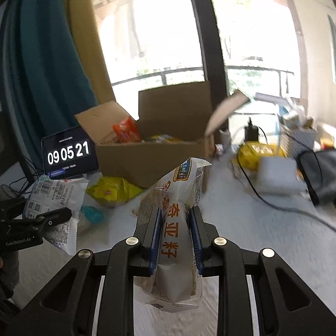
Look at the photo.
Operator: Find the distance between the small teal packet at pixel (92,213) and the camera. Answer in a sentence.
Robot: The camera is 308 mm from the small teal packet at pixel (92,213).
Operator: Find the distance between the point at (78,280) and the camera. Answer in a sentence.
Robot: The camera is 46 mm from the point at (78,280).
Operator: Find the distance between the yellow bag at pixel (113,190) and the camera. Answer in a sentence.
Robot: The camera is 309 mm from the yellow bag at pixel (113,190).
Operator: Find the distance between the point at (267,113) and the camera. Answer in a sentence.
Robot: The camera is 1776 mm from the point at (267,113).
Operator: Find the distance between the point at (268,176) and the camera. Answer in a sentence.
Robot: The camera is 245 mm from the point at (268,176).
